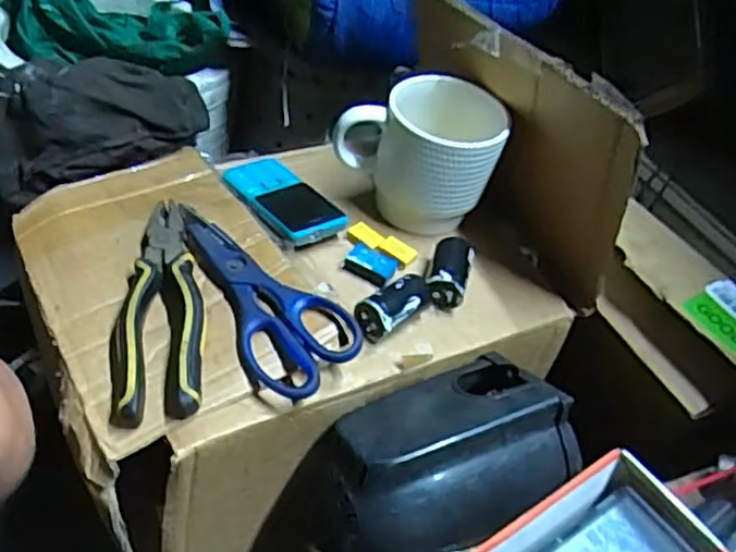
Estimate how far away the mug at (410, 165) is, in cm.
56.6
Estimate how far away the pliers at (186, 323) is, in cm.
48.9
